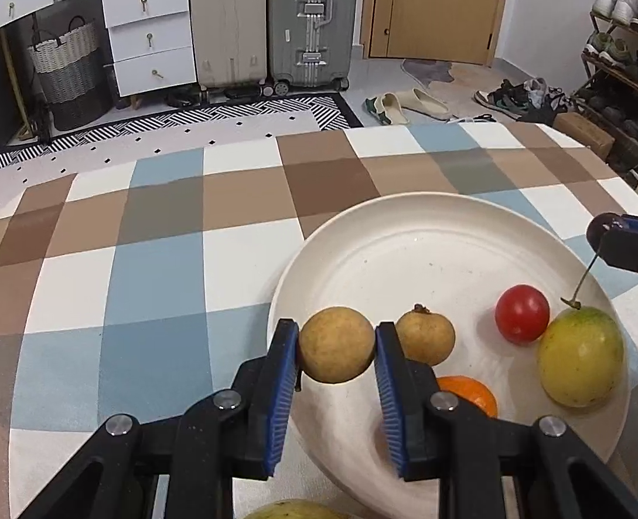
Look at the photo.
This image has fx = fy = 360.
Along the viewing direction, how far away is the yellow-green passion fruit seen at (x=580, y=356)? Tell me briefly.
I'd estimate 0.127 meters.
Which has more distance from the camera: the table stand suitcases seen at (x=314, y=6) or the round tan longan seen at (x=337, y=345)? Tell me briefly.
The table stand suitcases sits farther back.
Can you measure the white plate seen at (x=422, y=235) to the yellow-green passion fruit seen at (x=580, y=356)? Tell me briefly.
Best guess: 0.126 meters.
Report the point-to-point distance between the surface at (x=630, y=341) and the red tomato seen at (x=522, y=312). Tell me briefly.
It's about 0.116 meters.
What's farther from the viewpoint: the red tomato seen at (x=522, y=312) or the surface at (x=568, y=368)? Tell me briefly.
The red tomato seen at (x=522, y=312) is further.
